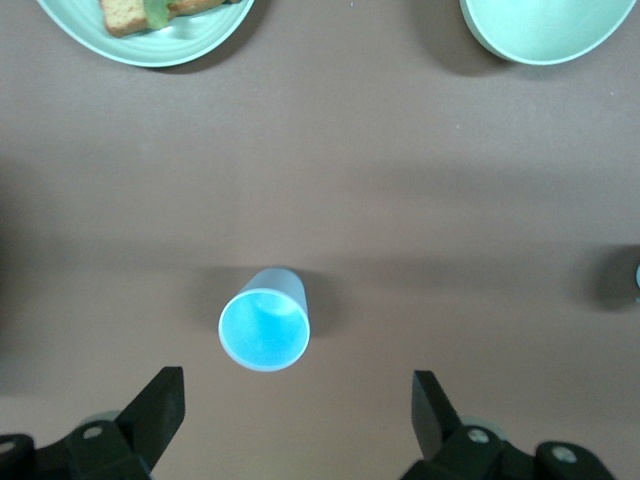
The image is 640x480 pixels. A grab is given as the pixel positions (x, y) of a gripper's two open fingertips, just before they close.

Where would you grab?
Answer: [[231, 283], [315, 304]]

